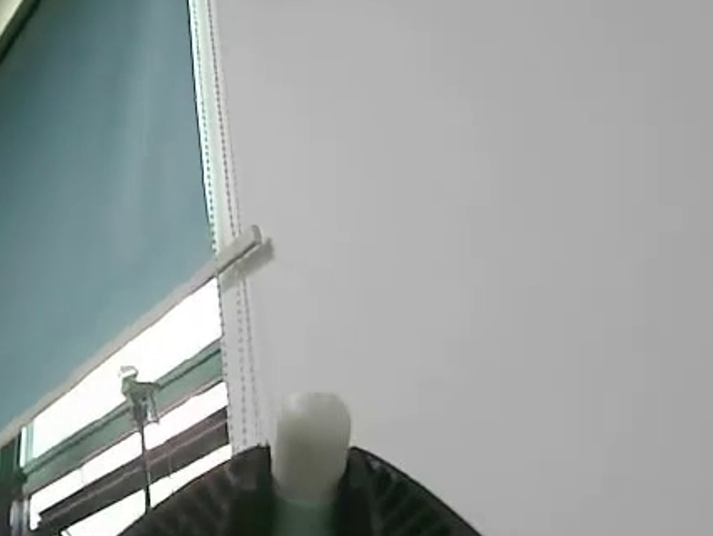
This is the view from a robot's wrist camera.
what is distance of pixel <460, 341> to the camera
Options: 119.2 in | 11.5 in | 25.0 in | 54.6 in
25.0 in
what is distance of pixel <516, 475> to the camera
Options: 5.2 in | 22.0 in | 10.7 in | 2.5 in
22.0 in
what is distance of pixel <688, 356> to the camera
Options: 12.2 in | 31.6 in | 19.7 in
19.7 in
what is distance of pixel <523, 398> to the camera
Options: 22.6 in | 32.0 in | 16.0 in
22.6 in
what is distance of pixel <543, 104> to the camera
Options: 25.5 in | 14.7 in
25.5 in
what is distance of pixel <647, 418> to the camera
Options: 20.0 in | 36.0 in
20.0 in
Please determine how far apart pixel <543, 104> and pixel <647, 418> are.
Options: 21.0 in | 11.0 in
11.0 in
